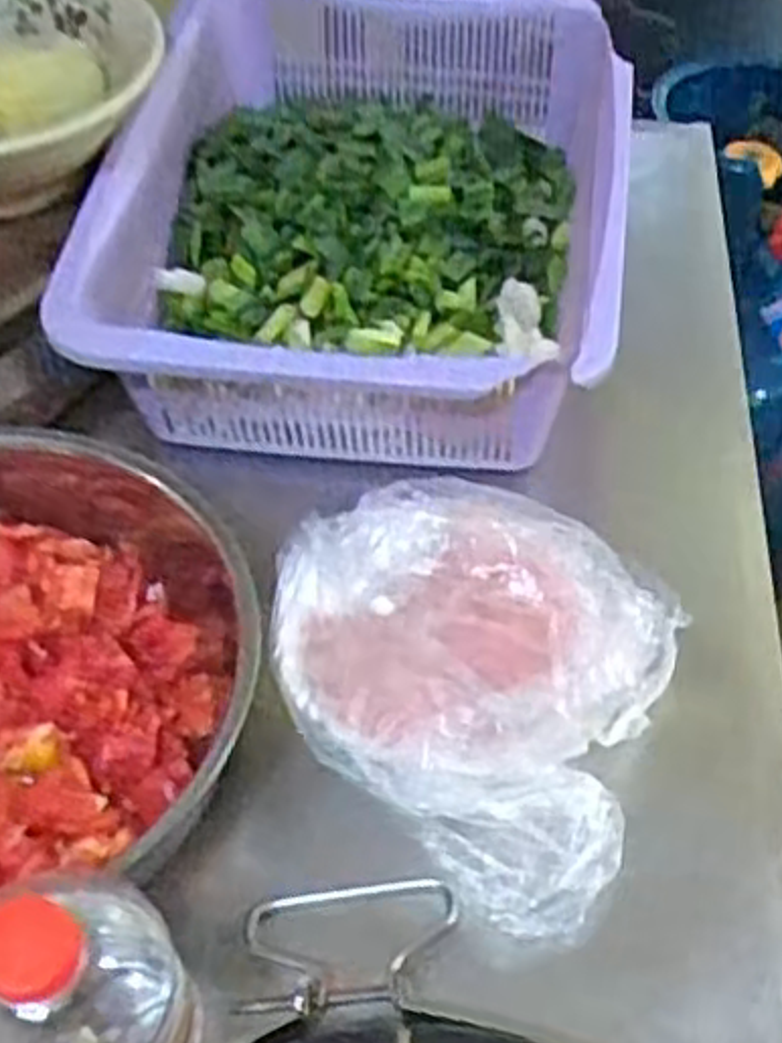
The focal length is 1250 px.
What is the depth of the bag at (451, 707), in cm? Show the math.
Opposite edges: (498, 488), (498, 932)
Physical span ≈ 20.0 cm
Span in pixels = 932 − 488 = 444 px
Distance from the camera = focal length × physical span / span in pixels = 1250 × 20.0 / 444 = 56.3 cm
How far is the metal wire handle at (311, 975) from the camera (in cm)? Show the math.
Opposite edges: (244, 943), (459, 921)
Physical span ≈ 9.0 cm
Span in pixels = √((459 − 244)² + (943 − 921)²) = 216 px
Distance from the camera = focal length × physical span / span in pixels = 1250 × 9.0 / 216 = 52.1 cm
